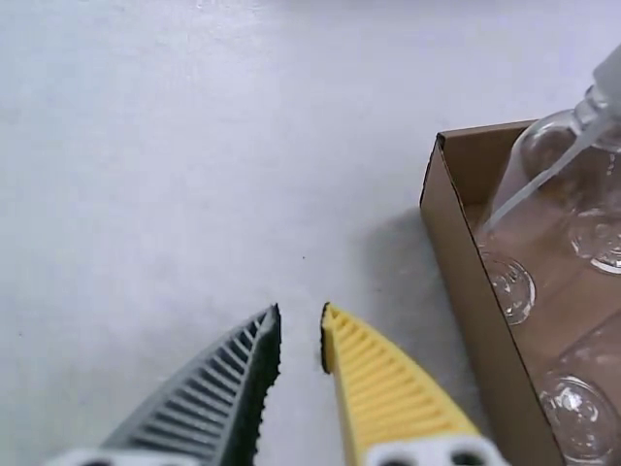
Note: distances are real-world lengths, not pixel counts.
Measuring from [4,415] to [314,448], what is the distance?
12.8cm

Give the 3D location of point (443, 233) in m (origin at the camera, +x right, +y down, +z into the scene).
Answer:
(0.060, 0.000, 0.197)

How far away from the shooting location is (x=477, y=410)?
0.18m

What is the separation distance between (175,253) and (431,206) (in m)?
0.13

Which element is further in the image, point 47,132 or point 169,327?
point 47,132

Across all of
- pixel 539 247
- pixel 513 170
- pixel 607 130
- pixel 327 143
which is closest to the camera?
pixel 607 130

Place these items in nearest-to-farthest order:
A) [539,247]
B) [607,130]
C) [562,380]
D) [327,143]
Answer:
[607,130], [562,380], [539,247], [327,143]

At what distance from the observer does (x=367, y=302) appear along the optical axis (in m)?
0.20

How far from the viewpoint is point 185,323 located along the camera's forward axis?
19.8 cm

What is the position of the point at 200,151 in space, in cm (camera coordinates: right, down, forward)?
(-6.4, -4.8, 25.5)

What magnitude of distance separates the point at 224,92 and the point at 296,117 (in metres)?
0.05

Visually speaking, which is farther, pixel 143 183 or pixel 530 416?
pixel 143 183

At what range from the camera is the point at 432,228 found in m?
0.21

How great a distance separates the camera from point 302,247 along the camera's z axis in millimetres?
218

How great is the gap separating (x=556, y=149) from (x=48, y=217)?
0.771ft

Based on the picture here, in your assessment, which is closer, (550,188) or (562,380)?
(550,188)

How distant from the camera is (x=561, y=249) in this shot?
0.684ft

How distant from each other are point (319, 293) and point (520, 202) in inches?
3.75

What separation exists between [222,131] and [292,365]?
14.7cm

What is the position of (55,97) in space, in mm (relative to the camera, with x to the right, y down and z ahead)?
(-165, -88, 284)

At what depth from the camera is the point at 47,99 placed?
283 mm

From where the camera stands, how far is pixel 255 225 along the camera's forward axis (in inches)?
8.88

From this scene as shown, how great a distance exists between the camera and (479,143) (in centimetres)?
19.2
